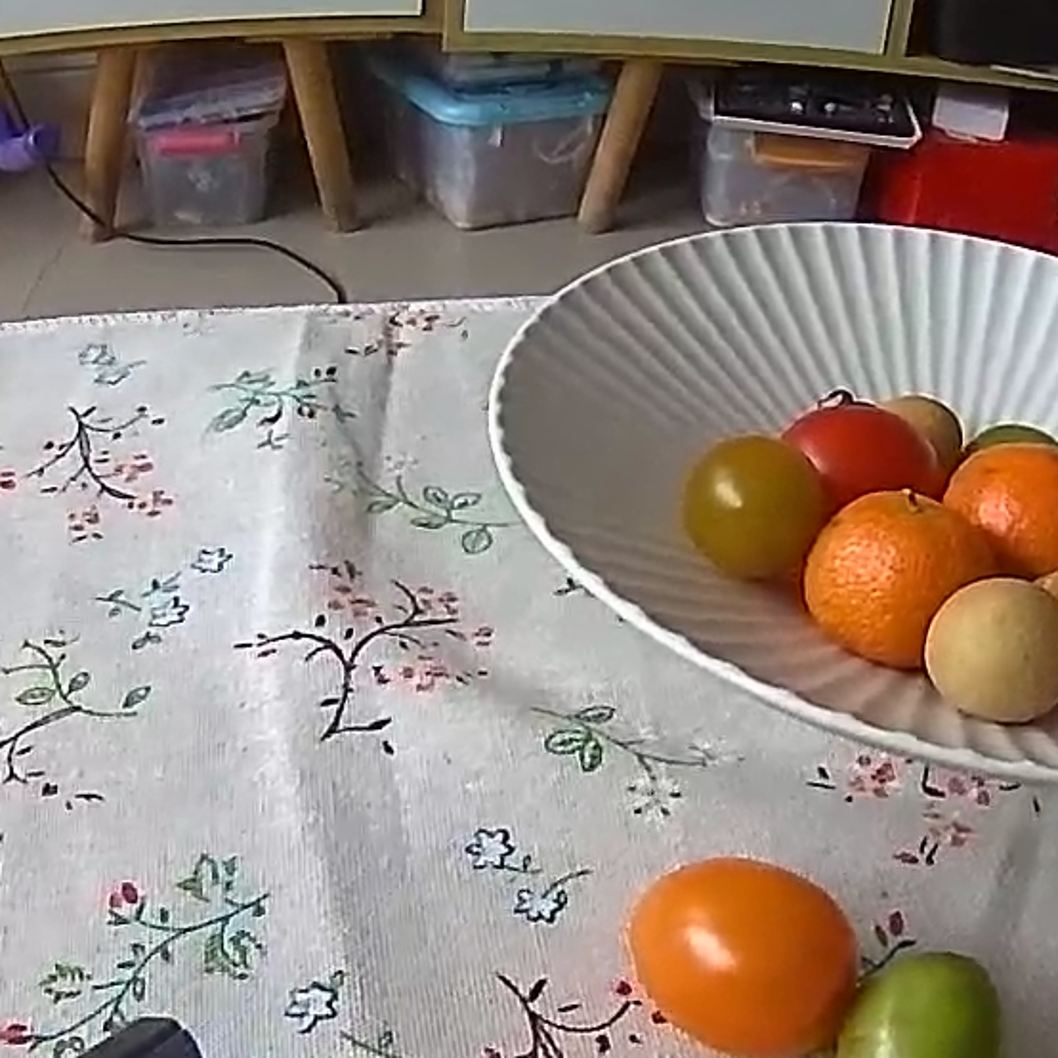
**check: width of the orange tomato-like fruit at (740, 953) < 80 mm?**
yes

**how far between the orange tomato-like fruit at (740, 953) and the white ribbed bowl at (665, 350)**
About 169 mm.

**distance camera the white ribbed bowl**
That's 330 mm.

